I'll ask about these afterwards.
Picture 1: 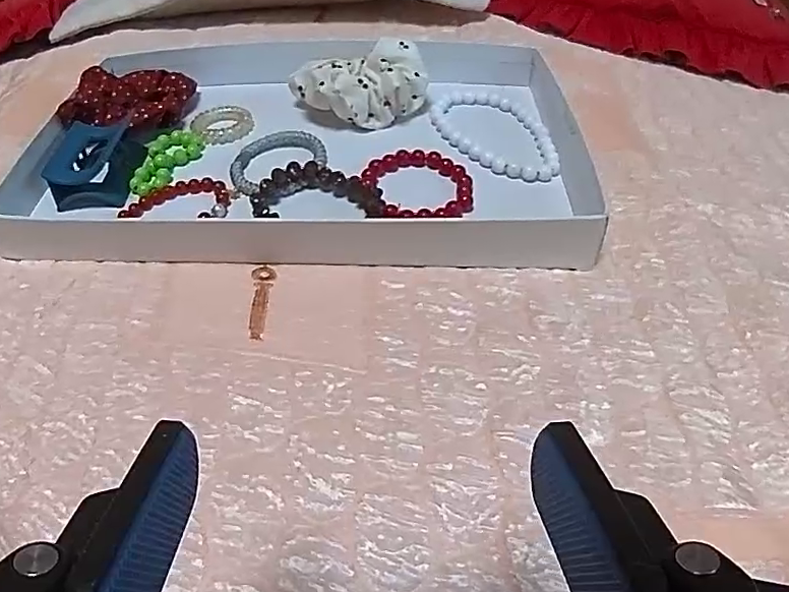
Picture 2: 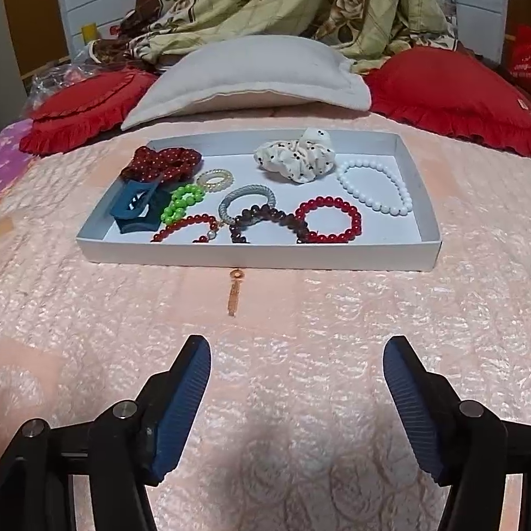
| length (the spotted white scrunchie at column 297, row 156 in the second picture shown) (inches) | 3.1 |
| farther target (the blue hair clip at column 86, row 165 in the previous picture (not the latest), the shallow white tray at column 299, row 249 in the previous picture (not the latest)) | blue hair clip |
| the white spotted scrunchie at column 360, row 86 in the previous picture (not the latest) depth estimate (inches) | 15.2 |
